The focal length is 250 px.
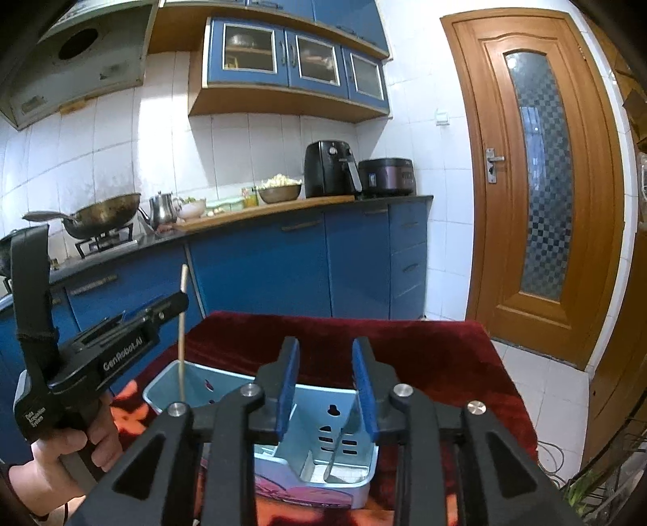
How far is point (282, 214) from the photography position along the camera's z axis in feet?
2.421

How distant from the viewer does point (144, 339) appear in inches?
4.65

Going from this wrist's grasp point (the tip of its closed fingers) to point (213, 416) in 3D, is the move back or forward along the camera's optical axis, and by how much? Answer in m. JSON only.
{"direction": "back", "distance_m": 0.061}

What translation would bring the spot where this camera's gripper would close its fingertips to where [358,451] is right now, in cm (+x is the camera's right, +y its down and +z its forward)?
(3.0, 12.0, 5.8)

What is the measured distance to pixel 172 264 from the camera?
0.559 meters

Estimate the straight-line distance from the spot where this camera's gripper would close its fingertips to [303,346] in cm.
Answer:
27.9

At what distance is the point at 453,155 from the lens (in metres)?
1.078

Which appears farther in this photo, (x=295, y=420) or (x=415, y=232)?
(x=415, y=232)

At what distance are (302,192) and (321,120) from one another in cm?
53.7

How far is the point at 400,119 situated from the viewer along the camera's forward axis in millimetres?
1218

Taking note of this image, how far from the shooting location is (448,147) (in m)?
1.076

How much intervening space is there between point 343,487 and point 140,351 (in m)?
0.154

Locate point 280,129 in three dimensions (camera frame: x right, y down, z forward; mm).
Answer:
(-240, -825, 1159)

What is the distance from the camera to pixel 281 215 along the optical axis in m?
0.740

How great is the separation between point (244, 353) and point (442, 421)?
0.372 metres

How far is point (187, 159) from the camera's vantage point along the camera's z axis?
35.82 inches

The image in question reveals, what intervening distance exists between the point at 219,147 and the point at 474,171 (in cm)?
127.6

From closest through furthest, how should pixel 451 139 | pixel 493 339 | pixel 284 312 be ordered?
1. pixel 284 312
2. pixel 451 139
3. pixel 493 339

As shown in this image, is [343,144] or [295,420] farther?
[343,144]

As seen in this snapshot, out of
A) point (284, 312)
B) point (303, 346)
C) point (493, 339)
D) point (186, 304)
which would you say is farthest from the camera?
point (493, 339)

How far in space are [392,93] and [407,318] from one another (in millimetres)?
1401

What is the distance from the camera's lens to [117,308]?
47.4cm

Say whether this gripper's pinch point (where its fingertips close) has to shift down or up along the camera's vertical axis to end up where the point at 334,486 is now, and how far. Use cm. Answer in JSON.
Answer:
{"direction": "down", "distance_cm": 9.9}

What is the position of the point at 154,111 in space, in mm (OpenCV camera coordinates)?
(-773, -771, 727)

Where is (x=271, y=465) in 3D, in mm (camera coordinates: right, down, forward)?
(-32, 112, 117)

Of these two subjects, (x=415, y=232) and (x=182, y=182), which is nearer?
(x=182, y=182)

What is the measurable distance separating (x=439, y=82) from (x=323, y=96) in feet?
2.234
